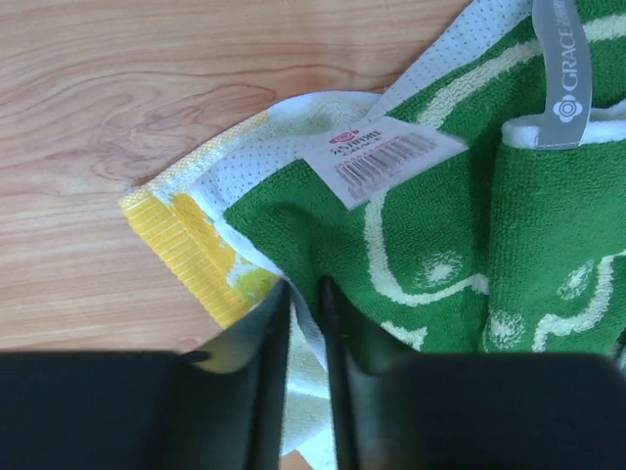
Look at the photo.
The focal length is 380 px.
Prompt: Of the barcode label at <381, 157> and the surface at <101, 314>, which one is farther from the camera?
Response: The surface at <101, 314>

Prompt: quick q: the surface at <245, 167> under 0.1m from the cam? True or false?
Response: False

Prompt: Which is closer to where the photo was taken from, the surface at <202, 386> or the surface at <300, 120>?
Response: The surface at <202, 386>

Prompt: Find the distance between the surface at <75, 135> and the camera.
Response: 0.148m

